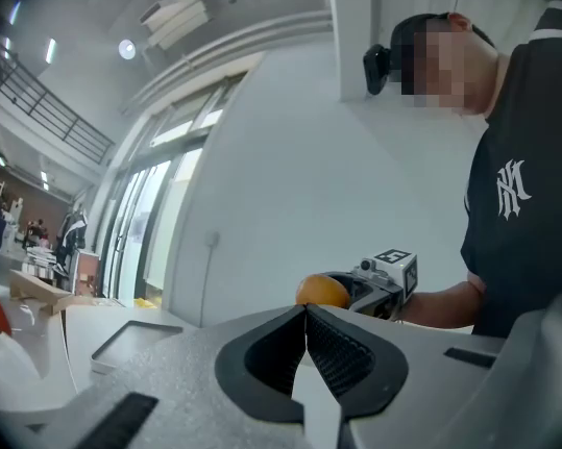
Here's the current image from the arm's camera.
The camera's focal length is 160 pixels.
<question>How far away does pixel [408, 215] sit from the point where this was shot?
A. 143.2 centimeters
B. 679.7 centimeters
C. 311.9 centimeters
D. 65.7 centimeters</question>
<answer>D. 65.7 centimeters</answer>
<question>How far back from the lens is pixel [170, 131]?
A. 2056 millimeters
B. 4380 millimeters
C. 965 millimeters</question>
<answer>A. 2056 millimeters</answer>
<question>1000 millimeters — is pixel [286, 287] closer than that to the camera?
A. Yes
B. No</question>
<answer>A. Yes</answer>
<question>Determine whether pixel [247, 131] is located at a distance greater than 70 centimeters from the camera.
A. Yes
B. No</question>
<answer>A. Yes</answer>
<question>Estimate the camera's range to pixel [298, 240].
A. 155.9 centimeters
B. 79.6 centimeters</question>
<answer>B. 79.6 centimeters</answer>
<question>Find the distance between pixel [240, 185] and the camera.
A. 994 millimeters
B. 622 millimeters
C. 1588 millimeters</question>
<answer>A. 994 millimeters</answer>
